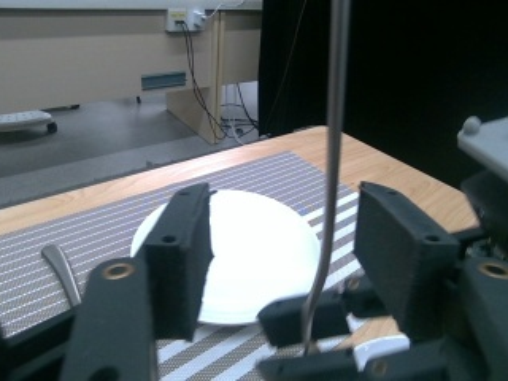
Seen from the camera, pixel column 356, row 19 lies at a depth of 1.36m.
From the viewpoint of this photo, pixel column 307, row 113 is 1.65m away.
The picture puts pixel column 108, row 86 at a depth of 1.39m.
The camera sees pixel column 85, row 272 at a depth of 0.34m.
